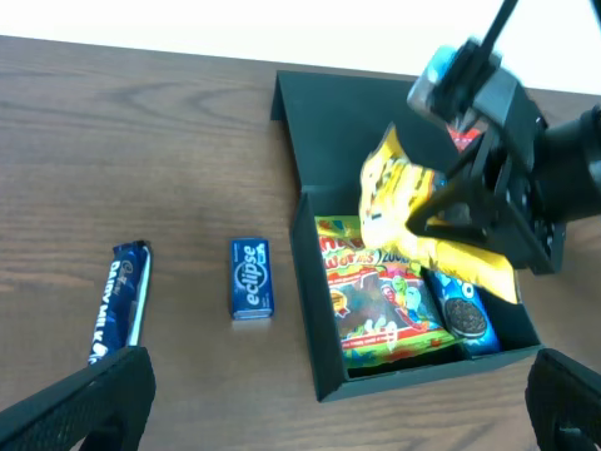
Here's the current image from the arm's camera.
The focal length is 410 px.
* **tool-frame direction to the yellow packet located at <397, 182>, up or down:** down
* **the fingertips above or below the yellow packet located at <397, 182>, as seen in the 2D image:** below
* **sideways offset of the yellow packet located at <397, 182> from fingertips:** 5 cm to the right
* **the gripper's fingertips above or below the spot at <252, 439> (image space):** above
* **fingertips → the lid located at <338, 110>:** 41 cm
